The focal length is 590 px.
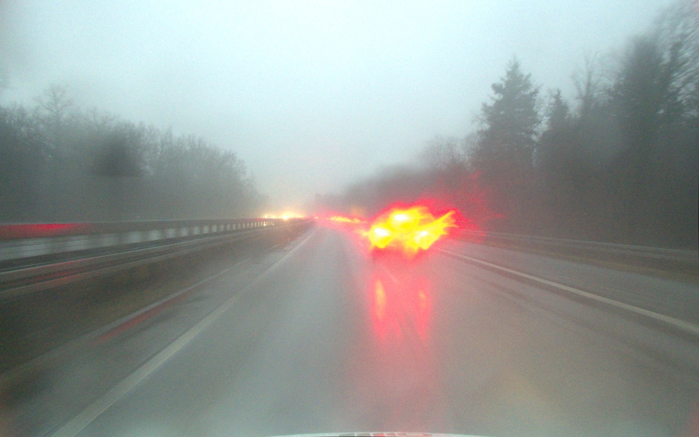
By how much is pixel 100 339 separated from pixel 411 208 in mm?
12057

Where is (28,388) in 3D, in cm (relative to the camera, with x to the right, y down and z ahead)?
(-292, 148, 526)

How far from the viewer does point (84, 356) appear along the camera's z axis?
634 centimetres

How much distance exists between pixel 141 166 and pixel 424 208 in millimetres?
9215

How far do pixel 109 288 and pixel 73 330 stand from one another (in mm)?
4763

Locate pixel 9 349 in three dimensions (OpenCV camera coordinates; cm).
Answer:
(-360, 134, 612)

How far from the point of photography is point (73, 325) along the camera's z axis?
6.77 meters

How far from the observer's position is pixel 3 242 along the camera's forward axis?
23.0ft

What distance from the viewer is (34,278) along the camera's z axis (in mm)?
7159

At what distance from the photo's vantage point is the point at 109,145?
35.4ft

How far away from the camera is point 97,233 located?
973cm

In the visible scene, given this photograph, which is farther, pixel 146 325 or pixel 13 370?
pixel 146 325

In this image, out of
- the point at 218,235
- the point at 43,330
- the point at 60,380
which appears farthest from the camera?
the point at 218,235

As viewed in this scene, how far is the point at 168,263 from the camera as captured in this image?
12375 mm

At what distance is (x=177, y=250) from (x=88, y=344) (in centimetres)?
614

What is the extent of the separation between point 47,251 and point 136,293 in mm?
2097

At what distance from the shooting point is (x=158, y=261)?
12.2 m

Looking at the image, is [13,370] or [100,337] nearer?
[13,370]

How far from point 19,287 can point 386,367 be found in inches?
173

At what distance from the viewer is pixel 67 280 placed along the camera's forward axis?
814cm

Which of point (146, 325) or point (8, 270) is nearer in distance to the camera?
point (8, 270)

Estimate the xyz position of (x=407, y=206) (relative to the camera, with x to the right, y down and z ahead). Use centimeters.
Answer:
(160, -25, 1803)

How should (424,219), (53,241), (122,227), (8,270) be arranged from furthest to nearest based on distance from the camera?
(424,219) → (122,227) → (53,241) → (8,270)
